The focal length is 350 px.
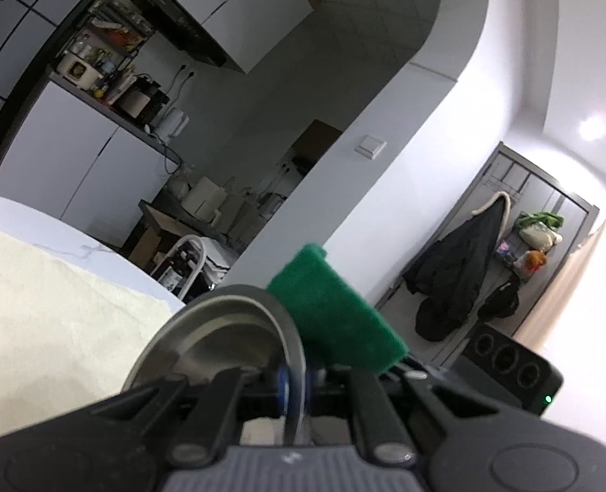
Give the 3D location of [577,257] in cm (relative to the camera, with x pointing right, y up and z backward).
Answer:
(130.5, -2.4, -125.0)

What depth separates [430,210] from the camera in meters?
1.548

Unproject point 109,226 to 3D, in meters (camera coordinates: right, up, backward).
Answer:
(-1.137, 0.129, -1.800)

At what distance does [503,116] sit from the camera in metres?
1.533

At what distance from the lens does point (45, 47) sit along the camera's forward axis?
130.2 centimetres

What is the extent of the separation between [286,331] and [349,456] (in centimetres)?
7.6

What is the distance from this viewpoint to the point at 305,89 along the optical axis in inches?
97.88

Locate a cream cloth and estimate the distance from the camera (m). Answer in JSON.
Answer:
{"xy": [15, 314], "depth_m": 0.195}

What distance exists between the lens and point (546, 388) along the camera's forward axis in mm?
172

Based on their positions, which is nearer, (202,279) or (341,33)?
(202,279)

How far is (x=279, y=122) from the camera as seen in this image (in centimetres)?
248.2

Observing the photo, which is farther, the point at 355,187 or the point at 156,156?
the point at 156,156

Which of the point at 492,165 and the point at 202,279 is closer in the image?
the point at 202,279

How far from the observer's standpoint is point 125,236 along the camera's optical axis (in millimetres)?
1916

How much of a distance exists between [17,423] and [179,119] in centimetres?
210.2

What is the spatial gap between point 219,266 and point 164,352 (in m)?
1.110

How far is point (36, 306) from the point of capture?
224 mm

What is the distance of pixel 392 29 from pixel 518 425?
226.9 cm

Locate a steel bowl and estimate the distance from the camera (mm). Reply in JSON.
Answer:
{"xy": [219, 346], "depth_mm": 174}
